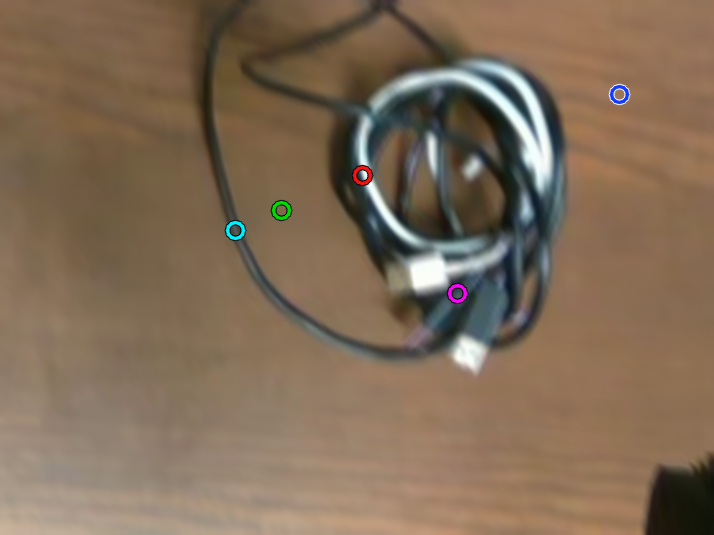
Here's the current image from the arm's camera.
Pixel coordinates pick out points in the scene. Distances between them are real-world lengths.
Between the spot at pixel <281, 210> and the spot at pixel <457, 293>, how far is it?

~9.2 cm

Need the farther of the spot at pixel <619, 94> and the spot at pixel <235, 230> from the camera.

The spot at pixel <619, 94> is further away.

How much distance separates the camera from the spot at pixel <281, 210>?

About 38.9 cm from the camera.

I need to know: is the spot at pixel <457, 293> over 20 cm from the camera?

Yes

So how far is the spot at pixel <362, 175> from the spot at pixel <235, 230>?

Estimated: 6.4 cm.

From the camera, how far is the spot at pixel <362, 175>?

Around 38.0 cm.

